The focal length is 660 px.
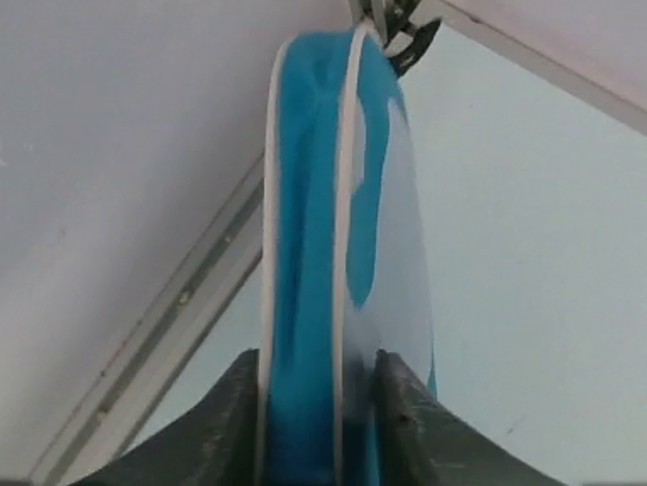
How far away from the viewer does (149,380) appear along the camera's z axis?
387 millimetres

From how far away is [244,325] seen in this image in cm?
36.7

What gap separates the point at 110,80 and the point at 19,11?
56mm

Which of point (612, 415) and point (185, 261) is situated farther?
point (185, 261)

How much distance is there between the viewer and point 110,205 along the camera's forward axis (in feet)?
1.063

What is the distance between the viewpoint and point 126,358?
40.7 cm

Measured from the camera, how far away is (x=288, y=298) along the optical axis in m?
0.128

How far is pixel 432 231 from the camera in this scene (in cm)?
36.1

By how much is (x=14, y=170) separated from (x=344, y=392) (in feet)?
0.630

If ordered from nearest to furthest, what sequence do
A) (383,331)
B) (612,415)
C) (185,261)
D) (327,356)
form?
(327,356), (383,331), (612,415), (185,261)

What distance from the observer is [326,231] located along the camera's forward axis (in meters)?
0.131

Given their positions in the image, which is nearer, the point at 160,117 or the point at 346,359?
the point at 346,359

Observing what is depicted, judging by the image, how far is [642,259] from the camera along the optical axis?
1.112ft

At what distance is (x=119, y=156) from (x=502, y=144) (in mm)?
201

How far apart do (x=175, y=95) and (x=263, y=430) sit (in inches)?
9.08

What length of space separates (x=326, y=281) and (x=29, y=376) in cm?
27.7

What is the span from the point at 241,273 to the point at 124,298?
0.226ft

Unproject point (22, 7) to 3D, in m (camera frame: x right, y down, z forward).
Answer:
(-0.099, -0.077, 0.222)

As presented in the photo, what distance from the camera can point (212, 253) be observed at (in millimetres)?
408

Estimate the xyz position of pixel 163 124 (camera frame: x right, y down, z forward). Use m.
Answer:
(-0.077, -0.056, 0.322)

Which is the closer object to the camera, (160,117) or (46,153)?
(46,153)

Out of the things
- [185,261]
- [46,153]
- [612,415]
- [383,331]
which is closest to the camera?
[383,331]

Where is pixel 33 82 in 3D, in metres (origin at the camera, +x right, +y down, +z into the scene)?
(-0.105, -0.058, 0.243)
